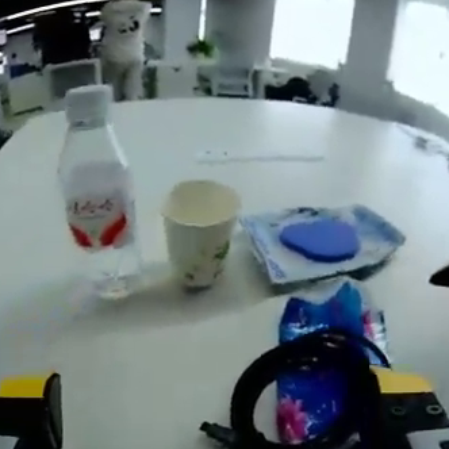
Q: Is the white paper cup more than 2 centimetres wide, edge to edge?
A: Yes
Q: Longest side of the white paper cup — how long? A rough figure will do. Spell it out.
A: Ten centimetres
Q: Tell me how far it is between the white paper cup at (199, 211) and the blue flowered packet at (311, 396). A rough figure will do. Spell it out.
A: Eighteen centimetres
